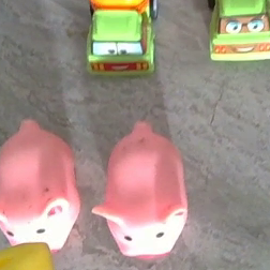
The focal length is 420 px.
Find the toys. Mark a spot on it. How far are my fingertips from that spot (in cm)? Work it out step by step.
Where the fingertips would meet: at (193, 260), depth ≈ 9.3 cm
Toys: at (141, 189), depth ≈ 14.9 cm
Ahead = object depth − fingertip depth = 14.9 − 9.3 = 5.6 cm
Right of the fingertips ≈ -1.8 cm
Down from the fingertips ≈ -0.4 cm
Distance = √(ahead² + right² + down²) = √(5.6² + (-1.8)² + (-0.4)²) = 5.9 cm
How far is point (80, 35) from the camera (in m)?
0.202
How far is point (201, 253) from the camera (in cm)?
16.3
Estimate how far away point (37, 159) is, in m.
0.156
